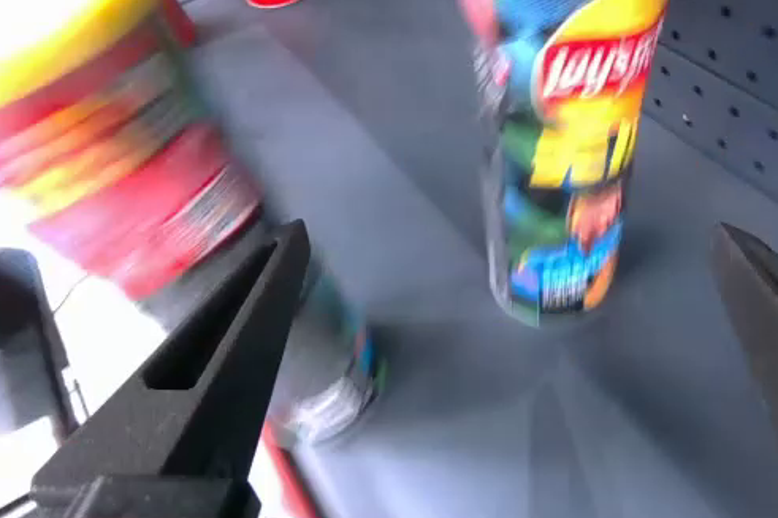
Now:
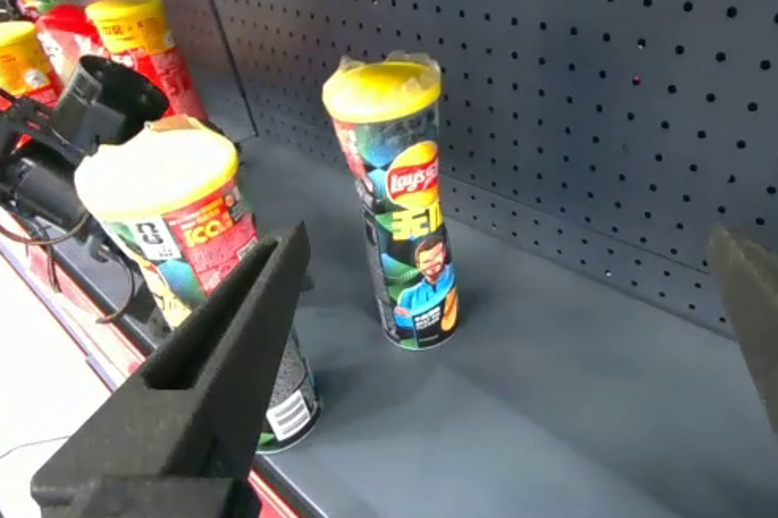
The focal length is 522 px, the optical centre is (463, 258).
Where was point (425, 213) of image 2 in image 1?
[605, 143]
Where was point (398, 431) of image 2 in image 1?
[487, 460]
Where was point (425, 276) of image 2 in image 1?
[575, 241]
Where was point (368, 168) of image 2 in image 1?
[505, 31]
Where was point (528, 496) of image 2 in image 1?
out of view
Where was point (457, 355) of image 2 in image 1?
[592, 343]
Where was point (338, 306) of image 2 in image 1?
[430, 218]
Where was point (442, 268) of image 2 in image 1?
[608, 230]
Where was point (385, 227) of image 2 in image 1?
[520, 161]
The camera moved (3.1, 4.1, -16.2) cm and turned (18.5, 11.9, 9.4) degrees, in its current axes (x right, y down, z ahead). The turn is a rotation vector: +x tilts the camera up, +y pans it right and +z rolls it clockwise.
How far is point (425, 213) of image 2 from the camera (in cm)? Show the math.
In image 1: (605, 143)
Lens distortion: small
With the camera's turn undone = (605, 143) rotated by (-18.5, -11.9, -9.4) degrees = (485, 303)
Shift in y = 303 - 213 = 90 px
Pixels from centre = 303 - 258 = 45 px
Depth = (focal length * move down - pixels from centre * move ahead) / shift = (522 * 4.1 - 45 * (-16.2)) / 90 = (2140.2 - (-729)) / 90 = 2869.2 / 90 = 31.9 cm
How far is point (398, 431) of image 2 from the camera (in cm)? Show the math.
In image 1: (487, 460)
Lens distortion: small
With the camera's turn undone = (487, 460) rotated by (-18.5, -11.9, -9.4) degrees = (427, 693)
Shift in y = 693 - 431 = 262 px
Pixels from centre = 693 - 258 = 435 px
Depth = (focal length * move down - pixels from centre * move ahead) / shift = (522 * 4.1 - 435 * (-16.2)) / 262 = (2140.2 - (-7047)) / 262 = 9187.2 / 262 = 35.1 cm
